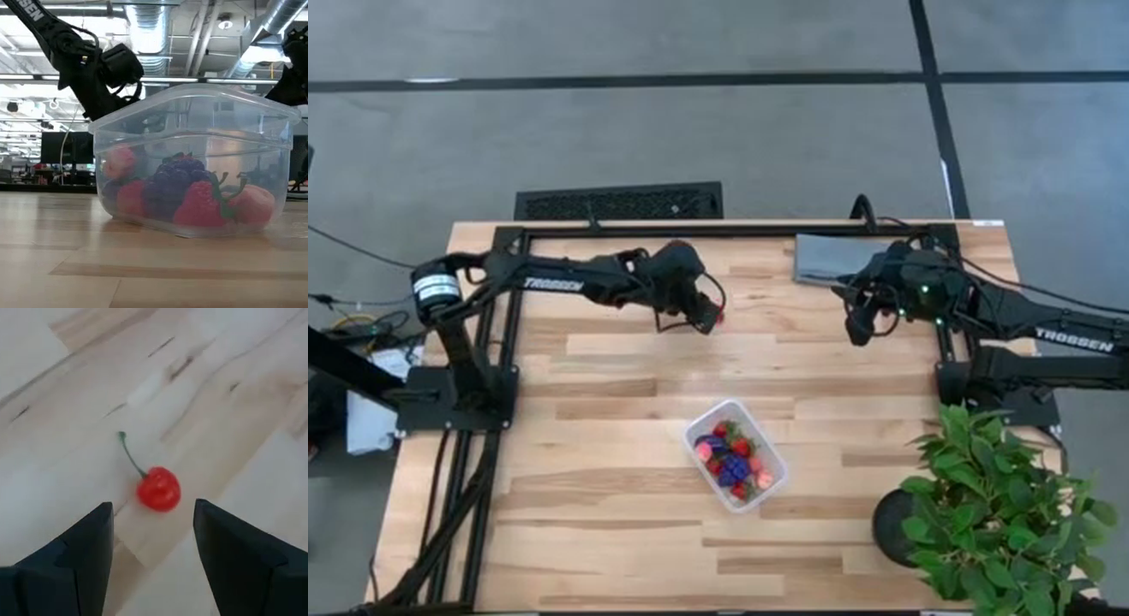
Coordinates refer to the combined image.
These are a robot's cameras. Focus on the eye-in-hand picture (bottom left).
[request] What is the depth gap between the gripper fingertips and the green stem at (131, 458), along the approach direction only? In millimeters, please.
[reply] About 66 millimeters
